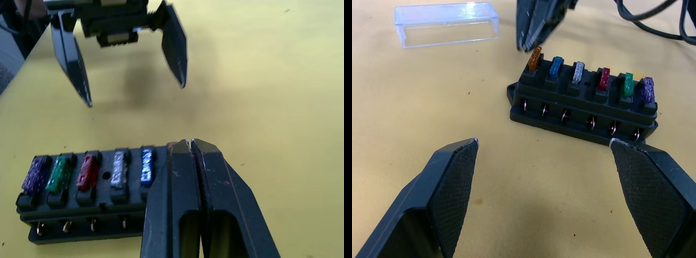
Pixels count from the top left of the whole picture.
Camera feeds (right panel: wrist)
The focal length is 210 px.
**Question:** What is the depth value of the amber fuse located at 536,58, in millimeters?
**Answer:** 151 millimeters

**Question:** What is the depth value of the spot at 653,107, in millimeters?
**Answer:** 140 millimeters

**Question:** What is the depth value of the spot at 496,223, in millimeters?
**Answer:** 112 millimeters

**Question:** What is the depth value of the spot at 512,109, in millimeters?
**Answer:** 157 millimeters

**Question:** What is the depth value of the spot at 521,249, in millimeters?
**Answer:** 106 millimeters

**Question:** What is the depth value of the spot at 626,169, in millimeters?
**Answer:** 89 millimeters

